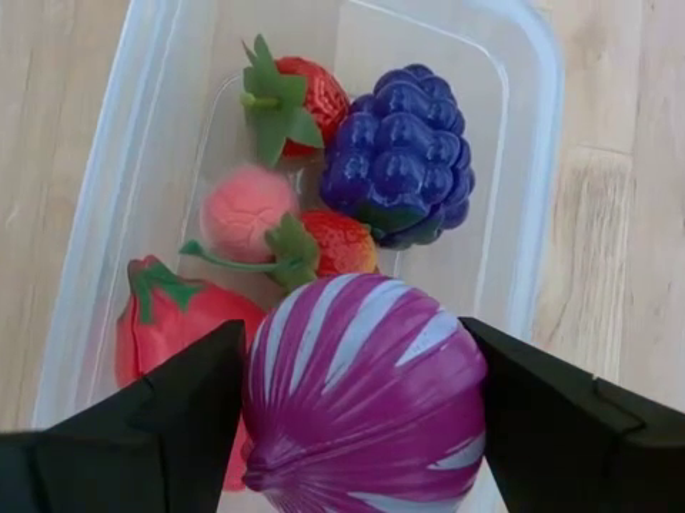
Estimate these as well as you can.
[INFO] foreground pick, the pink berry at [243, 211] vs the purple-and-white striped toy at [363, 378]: The purple-and-white striped toy
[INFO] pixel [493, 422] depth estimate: 0.09m
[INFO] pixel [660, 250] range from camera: 0.22m
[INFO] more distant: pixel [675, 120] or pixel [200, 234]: Pixel [675, 120]
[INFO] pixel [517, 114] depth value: 0.20m
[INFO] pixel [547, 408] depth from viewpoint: 0.07m
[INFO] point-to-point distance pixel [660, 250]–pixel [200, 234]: 0.20m
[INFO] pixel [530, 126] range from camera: 0.20m
